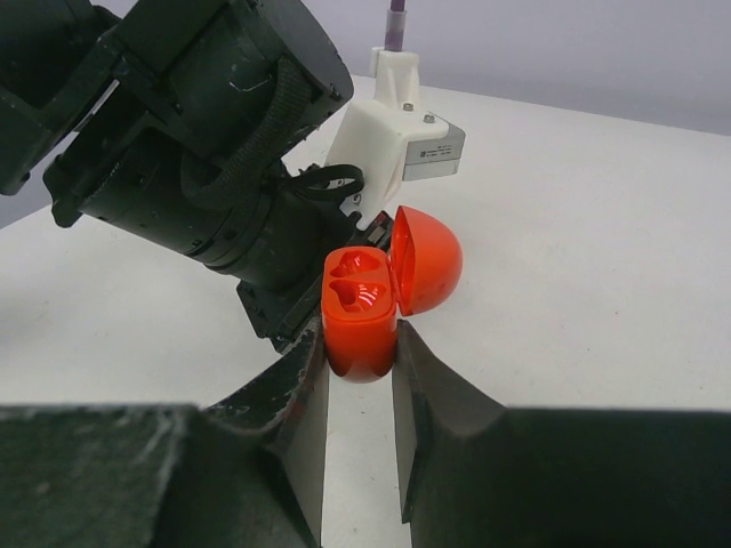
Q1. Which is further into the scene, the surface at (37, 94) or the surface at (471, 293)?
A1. The surface at (471, 293)

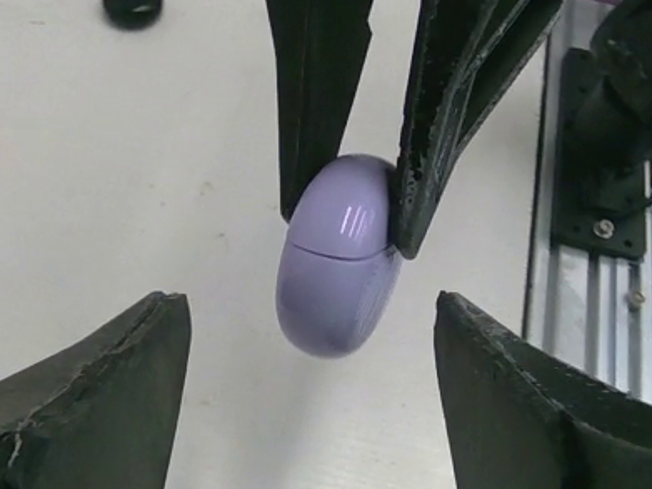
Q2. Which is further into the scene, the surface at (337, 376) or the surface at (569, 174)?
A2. The surface at (569, 174)

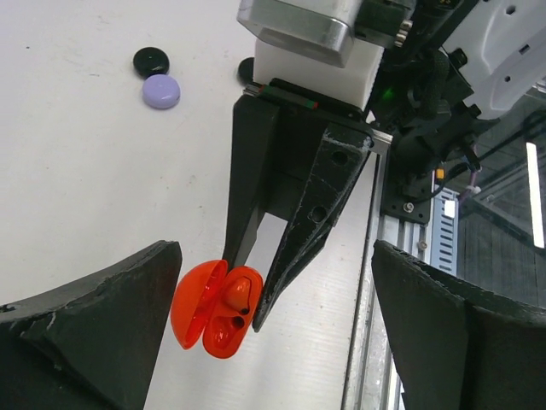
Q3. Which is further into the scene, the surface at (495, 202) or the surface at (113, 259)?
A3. The surface at (495, 202)

